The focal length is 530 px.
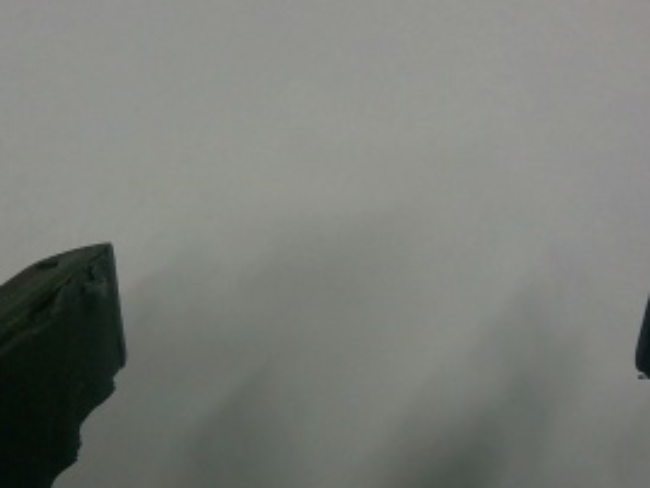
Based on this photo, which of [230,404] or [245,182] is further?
[245,182]

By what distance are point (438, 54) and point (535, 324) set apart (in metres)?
0.104

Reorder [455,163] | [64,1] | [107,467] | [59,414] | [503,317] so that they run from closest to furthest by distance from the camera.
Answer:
[59,414] < [107,467] < [503,317] < [455,163] < [64,1]

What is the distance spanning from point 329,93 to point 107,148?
0.072 m

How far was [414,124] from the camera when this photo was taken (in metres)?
0.169

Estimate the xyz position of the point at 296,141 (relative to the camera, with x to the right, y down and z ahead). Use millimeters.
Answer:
(-9, -32, 163)

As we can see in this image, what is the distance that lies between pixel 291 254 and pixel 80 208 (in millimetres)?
60

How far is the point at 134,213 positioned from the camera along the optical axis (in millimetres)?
147

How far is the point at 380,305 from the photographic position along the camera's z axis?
0.447 ft

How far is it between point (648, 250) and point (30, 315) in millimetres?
155

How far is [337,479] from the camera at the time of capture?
0.114m

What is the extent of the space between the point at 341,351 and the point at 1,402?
80 millimetres

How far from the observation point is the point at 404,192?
0.155 m

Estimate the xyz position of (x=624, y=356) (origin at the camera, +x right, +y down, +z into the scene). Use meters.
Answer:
(0.077, 0.029, 0.132)

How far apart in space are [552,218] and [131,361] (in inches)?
4.78

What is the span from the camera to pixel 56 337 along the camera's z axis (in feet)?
0.234

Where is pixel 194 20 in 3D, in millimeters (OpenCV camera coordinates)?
(-47, -81, 190)

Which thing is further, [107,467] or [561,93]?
[561,93]

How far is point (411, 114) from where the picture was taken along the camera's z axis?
0.561ft

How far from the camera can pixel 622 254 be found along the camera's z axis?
14.8 centimetres

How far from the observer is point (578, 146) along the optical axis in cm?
16.9

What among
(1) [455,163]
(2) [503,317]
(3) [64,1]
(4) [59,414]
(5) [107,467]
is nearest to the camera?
(4) [59,414]

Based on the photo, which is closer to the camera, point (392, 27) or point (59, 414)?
point (59, 414)
